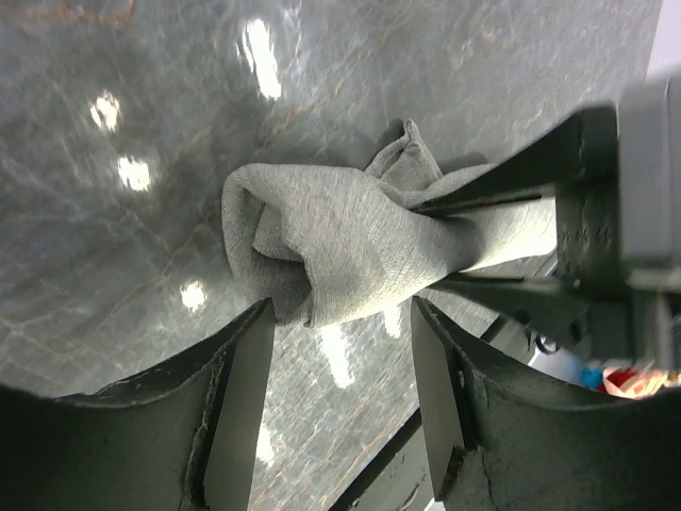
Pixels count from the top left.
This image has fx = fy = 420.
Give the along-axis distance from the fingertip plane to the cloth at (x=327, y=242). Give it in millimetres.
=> 22 millimetres
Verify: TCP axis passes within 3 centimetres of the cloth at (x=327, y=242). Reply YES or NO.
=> YES
